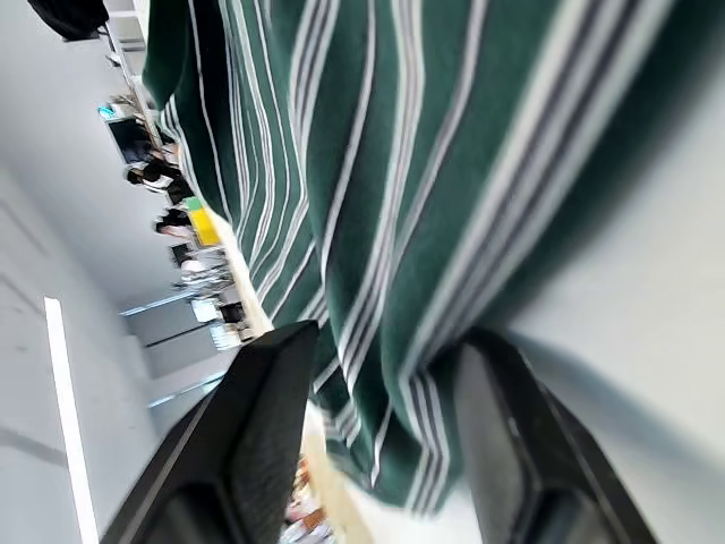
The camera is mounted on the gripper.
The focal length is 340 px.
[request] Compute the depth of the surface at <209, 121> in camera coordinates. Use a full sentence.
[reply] The surface at <209, 121> has a depth from the camera of 225 mm.
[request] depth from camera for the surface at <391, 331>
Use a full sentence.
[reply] In camera coordinates, the surface at <391, 331> has a depth of 90 mm.
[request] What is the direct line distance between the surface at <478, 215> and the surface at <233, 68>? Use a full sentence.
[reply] The surface at <478, 215> and the surface at <233, 68> are 173 mm apart.
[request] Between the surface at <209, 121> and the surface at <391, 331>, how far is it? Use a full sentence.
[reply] distance from the surface at <391, 331> to the surface at <209, 121> is roughly 213 mm
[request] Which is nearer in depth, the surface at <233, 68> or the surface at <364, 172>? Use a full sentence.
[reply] The surface at <233, 68> and the surface at <364, 172> differ in depth, and the closer of them is the surface at <364, 172>.
